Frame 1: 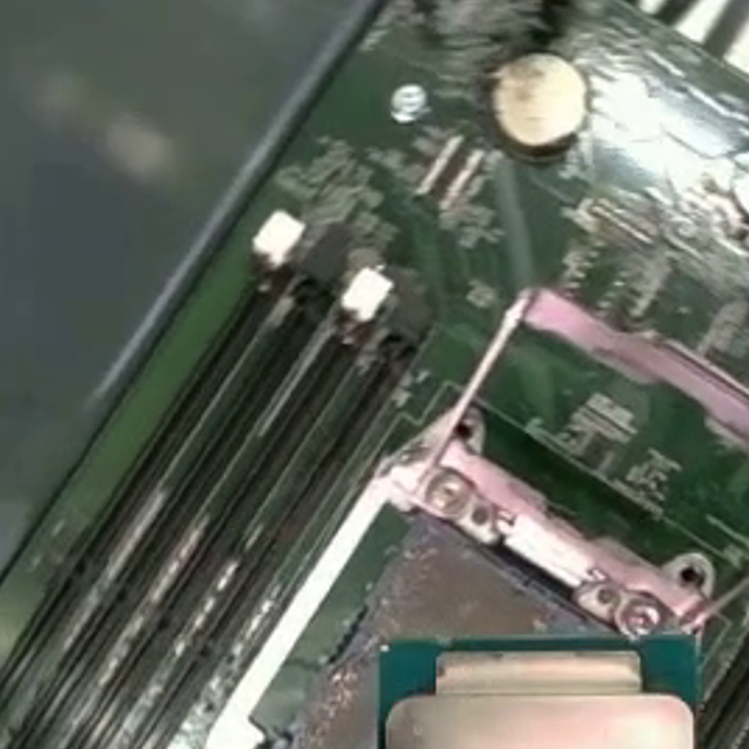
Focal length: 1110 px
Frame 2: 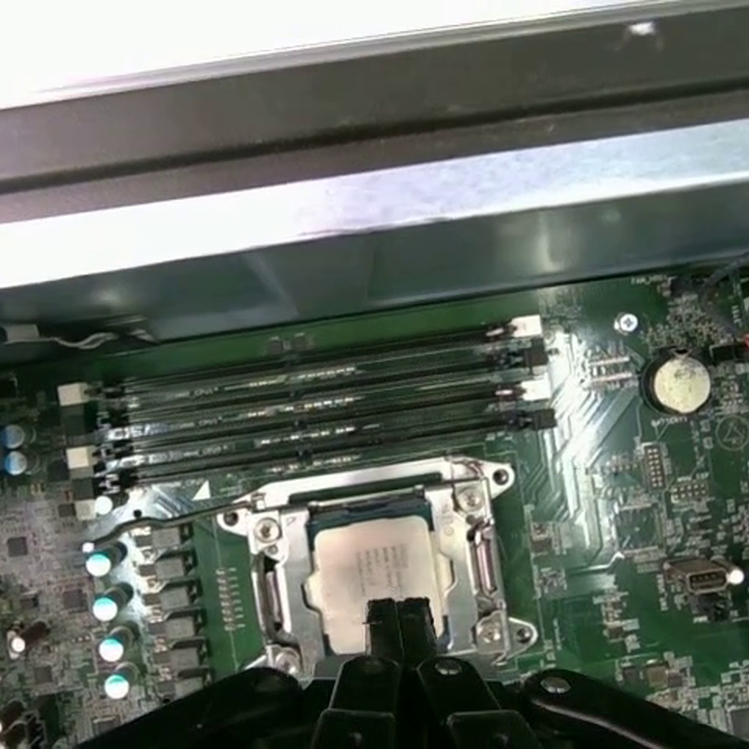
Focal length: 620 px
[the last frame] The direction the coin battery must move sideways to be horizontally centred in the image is left.
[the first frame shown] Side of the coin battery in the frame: right.
